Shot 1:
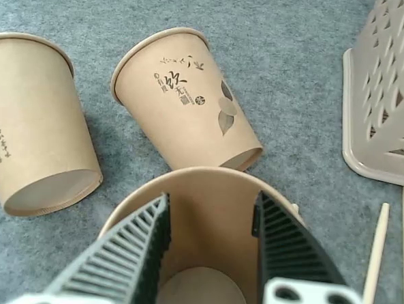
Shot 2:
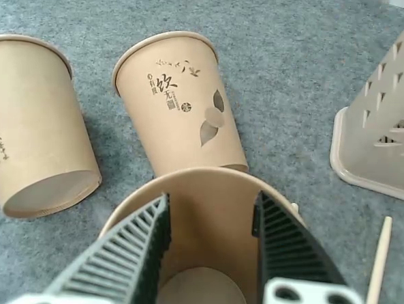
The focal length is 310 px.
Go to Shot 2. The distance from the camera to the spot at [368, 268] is 196 millimeters.
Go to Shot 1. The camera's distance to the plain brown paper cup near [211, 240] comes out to 154 millimeters.
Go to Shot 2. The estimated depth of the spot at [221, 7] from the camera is 319 millimeters.
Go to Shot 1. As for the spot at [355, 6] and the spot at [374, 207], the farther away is the spot at [355, 6].
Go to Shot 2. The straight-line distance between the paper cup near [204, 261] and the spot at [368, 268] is 108 millimeters.
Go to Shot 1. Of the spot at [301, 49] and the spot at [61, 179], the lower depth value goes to the spot at [61, 179].
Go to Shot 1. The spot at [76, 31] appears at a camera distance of 285 millimeters.
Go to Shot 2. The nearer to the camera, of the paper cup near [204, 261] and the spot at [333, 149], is the paper cup near [204, 261].
